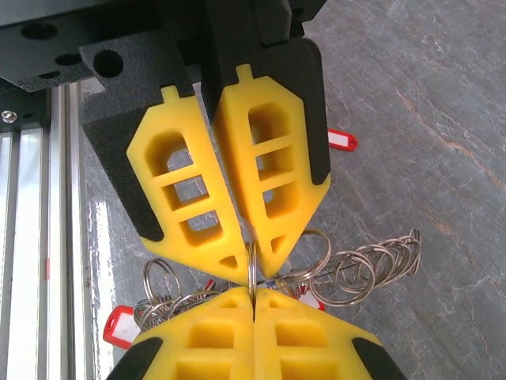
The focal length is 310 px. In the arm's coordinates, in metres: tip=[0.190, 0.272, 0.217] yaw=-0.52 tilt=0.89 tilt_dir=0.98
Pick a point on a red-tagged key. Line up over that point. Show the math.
Red-tagged key: at (341, 142)
Spot straight below the gripper: (235, 321)
Gap right in the image ≈ 0.116 m
Gap up in the image ≈ 0.191 m
Image right, in the arm's axes = (cos(yaw), sin(yaw)) = (cos(-0.52), sin(-0.52)) = (0.868, -0.497)
Image up, in the arm's axes = (-sin(yaw), cos(yaw)) = (0.497, 0.868)
Move = gap right × image right + gap up × image up = 0.116 × (0.868, -0.497) + 0.191 × (0.497, 0.868) = (0.196, 0.108) m
Target = tip + move = (0.190, 0.272) + (0.196, 0.108) = (0.386, 0.380) m
Distance to move = √(0.196² + 0.108²) = 0.224 m
Lined up already (within 0.02 m)? 0.224 ≥ 0.02, so no
